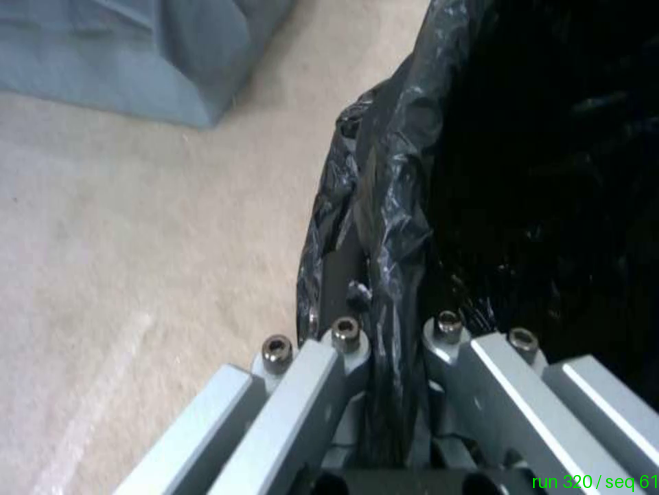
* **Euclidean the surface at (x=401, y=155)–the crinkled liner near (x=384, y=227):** 0.021 m
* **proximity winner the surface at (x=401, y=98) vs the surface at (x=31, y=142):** the surface at (x=401, y=98)
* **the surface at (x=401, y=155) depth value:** 0.113 m
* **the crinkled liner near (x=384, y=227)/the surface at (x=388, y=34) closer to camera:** the crinkled liner near (x=384, y=227)
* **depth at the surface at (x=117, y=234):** 0.659 m
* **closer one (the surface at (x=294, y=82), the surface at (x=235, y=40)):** the surface at (x=235, y=40)
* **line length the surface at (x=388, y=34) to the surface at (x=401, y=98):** 0.816 m
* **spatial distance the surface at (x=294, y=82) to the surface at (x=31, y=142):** 0.674 m
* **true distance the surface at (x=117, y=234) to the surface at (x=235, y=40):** 0.364 m
